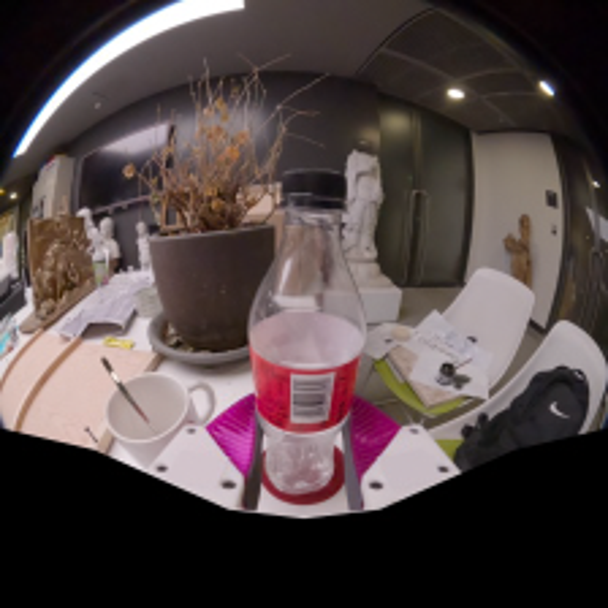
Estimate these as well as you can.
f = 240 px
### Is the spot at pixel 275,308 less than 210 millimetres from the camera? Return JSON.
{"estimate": true}

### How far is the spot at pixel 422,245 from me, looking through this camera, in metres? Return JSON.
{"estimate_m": 2.803}

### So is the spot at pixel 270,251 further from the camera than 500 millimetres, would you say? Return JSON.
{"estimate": false}

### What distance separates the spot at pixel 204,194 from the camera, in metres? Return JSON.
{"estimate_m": 0.319}

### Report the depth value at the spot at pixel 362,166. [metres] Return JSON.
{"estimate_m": 1.768}

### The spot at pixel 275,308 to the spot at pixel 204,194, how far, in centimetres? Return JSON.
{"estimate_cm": 32.3}

